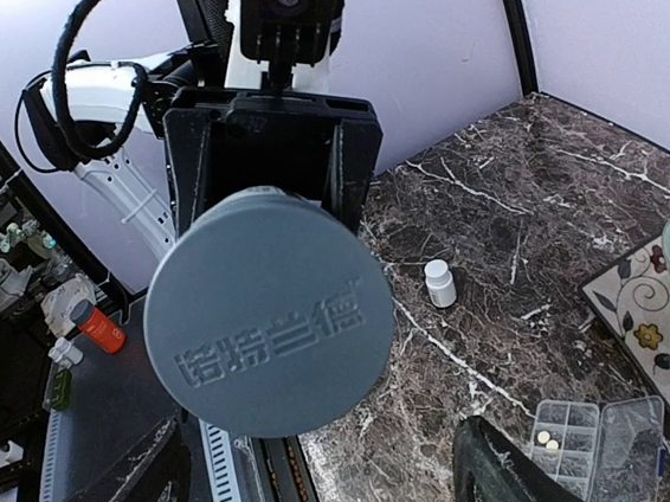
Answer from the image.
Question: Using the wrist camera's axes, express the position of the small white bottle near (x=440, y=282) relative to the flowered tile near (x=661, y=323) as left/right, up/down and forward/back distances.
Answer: left 230 millimeters, up 41 millimeters and forward 136 millimeters

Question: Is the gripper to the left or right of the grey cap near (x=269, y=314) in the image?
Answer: right

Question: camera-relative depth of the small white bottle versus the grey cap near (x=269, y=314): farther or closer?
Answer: farther

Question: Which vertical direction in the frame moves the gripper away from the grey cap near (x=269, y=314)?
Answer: down

